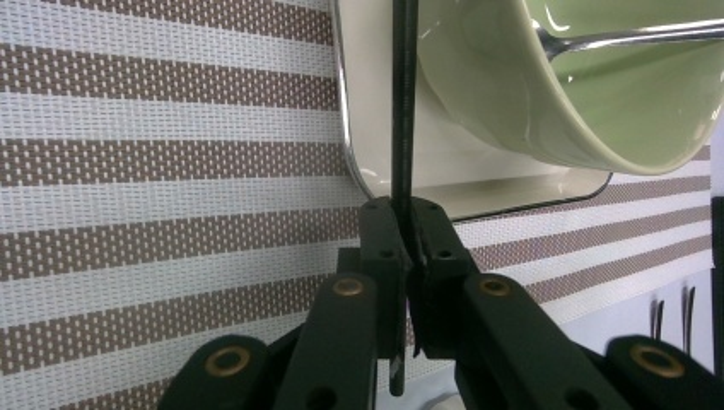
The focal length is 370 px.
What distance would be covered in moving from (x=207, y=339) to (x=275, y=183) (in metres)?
0.051

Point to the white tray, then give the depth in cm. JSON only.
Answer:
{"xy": [376, 163], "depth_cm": 13.5}

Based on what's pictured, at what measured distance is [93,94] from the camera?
0.096 meters

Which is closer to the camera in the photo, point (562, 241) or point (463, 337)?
point (463, 337)

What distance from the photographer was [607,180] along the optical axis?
177 millimetres

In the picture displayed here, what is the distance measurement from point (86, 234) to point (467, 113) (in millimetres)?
116

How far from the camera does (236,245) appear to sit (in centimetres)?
11.4

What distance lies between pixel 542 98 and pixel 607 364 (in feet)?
0.190

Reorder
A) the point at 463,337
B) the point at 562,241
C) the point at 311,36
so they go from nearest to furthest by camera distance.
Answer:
the point at 463,337 < the point at 311,36 < the point at 562,241

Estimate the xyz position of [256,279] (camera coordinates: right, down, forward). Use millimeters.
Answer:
(-34, 24, 117)

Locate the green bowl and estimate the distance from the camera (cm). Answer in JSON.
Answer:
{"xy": [548, 94], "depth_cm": 8.4}

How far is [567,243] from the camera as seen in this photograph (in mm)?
196

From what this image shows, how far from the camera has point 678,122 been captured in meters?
0.127

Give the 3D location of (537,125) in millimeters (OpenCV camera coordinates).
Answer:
(46, -21, 97)

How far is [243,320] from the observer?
4.55 inches

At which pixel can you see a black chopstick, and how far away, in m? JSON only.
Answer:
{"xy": [405, 103], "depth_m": 0.087}

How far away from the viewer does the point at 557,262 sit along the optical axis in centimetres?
19.2

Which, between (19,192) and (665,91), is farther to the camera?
(665,91)

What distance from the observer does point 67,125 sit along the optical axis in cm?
9.3

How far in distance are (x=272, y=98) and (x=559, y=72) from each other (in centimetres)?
12.8
